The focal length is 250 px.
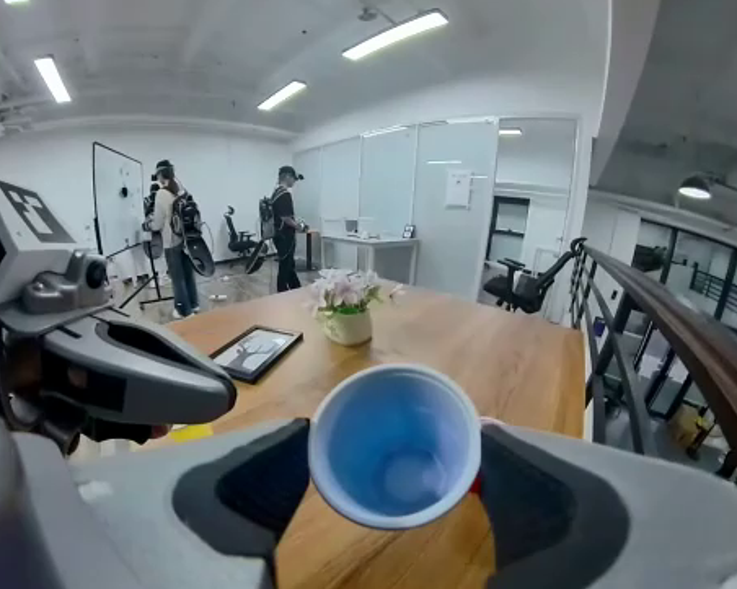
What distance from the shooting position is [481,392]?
42.0 centimetres

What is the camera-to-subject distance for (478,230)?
2.89 m

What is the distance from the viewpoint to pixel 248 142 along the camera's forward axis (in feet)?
14.75

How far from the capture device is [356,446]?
0.341 feet

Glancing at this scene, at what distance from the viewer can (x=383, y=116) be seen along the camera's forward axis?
3372mm

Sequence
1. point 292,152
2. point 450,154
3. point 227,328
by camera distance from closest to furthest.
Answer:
point 227,328 < point 450,154 < point 292,152

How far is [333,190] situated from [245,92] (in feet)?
8.50

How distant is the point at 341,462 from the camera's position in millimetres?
97

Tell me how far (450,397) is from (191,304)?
318.0cm

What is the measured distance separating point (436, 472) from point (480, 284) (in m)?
3.27

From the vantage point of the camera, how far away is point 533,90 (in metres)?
1.97

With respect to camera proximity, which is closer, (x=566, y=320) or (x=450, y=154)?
(x=566, y=320)

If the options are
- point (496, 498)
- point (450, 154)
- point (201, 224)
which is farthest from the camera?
point (450, 154)

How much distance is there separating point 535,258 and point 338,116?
15.160 feet

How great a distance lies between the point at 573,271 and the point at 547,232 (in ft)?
7.26

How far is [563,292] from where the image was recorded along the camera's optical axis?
2450 millimetres

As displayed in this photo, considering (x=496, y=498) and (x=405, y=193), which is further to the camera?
(x=405, y=193)

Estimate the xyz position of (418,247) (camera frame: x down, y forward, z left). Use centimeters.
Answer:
(-69.3, 349.8, -71.8)

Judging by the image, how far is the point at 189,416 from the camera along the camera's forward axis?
0.11 meters

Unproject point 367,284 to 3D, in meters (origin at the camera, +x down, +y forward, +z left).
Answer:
(-0.022, 0.556, 0.002)

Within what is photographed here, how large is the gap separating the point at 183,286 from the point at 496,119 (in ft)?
13.22

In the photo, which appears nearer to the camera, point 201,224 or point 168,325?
point 168,325

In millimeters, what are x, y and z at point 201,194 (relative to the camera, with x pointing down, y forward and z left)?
(-1911, 4139, 3229)
